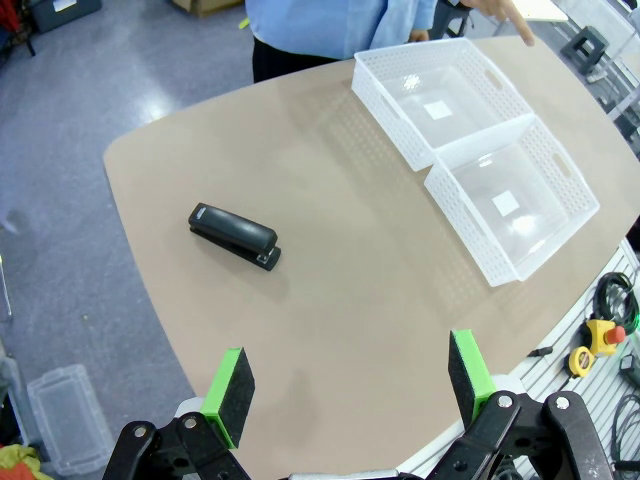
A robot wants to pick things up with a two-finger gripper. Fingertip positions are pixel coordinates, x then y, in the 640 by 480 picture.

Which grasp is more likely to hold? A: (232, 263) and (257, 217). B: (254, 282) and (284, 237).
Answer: A

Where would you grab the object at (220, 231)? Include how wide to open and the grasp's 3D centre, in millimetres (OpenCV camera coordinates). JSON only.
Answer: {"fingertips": [[216, 257], [246, 211]], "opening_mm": 70, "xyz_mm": [-109, -15, 432]}

